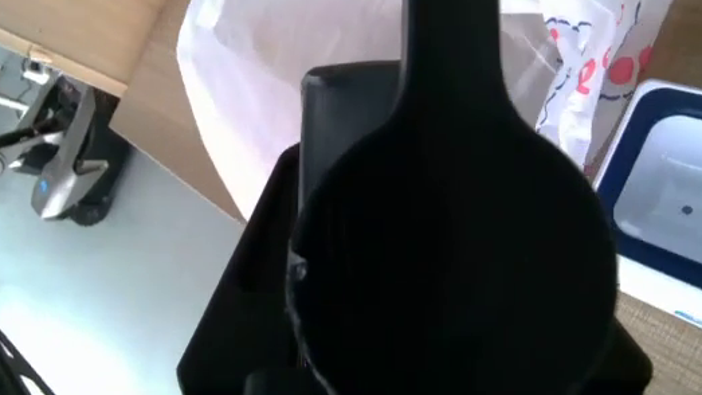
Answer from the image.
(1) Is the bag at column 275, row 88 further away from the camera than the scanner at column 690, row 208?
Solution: Yep.
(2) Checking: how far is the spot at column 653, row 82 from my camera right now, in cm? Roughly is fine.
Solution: About 23 cm.
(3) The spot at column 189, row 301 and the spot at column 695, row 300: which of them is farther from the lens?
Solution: My answer is the spot at column 189, row 301.
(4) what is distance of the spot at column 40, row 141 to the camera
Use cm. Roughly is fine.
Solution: I'd say 155 cm.
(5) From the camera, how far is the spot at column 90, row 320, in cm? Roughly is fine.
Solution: Roughly 160 cm from the viewpoint.
